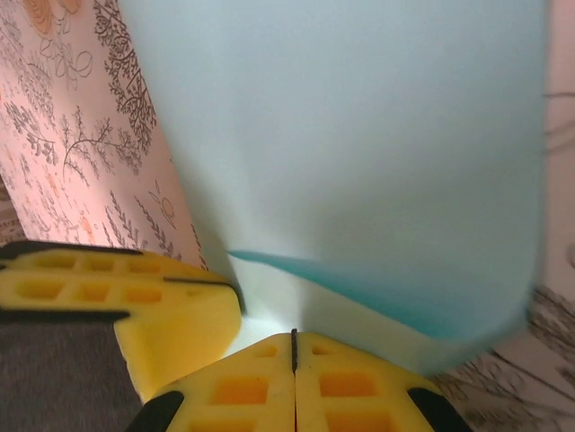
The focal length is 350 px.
Is the spot at pixel (1,123) more remote from the camera than the spot at pixel (300,370)? (Y/N)
Y.
How far away from the viewer does the spot at pixel (137,339) sit? Measure in centimeters. Roughly is fine.
8 cm.
Could you estimate how far the spot at pixel (273,208) is from the camera? Measure in centimeters. Roughly is fine.
9 cm.
Is the spot at pixel (398,362) at less than 3.6 cm from the camera? (Y/N)
N.
From this vantage point, how far off is the spot at pixel (250,218)? Measure in centimeters. Roughly is fine.
9 cm.
